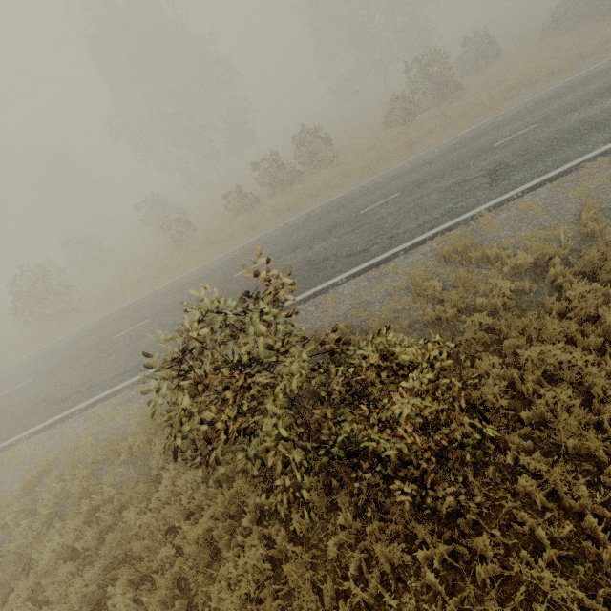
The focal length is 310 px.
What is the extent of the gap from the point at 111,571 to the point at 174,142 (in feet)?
113

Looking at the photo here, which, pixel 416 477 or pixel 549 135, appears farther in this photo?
pixel 549 135

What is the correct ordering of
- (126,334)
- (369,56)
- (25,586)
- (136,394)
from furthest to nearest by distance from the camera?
1. (369,56)
2. (126,334)
3. (136,394)
4. (25,586)

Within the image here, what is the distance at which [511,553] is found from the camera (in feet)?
12.5

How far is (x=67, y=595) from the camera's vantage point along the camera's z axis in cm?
526

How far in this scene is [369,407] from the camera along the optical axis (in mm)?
3836

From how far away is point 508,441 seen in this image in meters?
4.53

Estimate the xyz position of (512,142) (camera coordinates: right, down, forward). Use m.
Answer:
(7.88, -6.21, 11.65)

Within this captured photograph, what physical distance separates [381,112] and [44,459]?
106 ft

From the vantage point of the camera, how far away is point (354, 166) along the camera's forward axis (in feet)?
60.2

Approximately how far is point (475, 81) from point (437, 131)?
8896 millimetres

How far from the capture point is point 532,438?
463cm

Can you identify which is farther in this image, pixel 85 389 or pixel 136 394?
pixel 85 389

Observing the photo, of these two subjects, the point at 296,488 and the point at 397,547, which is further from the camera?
the point at 296,488

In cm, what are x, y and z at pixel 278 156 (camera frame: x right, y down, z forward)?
(-183, -1005, 2055)

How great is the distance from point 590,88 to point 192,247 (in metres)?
20.8

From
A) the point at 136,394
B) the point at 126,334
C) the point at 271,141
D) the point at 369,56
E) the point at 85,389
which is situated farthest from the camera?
the point at 271,141

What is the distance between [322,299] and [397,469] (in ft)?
17.3

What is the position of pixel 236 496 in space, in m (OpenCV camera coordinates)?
(-1.21, 3.34, 5.33)

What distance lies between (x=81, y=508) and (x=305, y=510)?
5.62m

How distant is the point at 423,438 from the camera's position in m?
3.64

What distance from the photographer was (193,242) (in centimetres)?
2088
